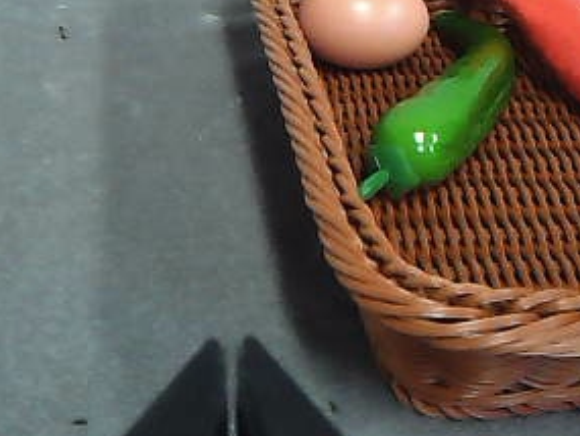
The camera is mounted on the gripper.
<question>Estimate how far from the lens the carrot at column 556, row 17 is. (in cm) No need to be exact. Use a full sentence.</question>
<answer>Relative to the camera, the carrot at column 556, row 17 sits at a depth of 40 centimeters.</answer>
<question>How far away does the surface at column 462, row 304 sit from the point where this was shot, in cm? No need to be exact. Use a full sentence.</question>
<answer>Seen from the camera, the surface at column 462, row 304 lies at a depth of 22 centimeters.</answer>
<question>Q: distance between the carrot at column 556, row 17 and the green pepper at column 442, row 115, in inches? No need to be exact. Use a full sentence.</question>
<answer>Going straight from the carrot at column 556, row 17 to the green pepper at column 442, row 115 covers 4 inches.</answer>
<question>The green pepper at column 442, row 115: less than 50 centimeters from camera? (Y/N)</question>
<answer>Y</answer>
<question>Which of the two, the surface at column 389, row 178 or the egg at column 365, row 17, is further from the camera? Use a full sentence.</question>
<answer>Out of the surface at column 389, row 178 and the egg at column 365, row 17, the one further from the camera is the egg at column 365, row 17.</answer>
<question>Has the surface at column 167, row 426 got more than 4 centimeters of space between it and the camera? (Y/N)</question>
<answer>Y</answer>
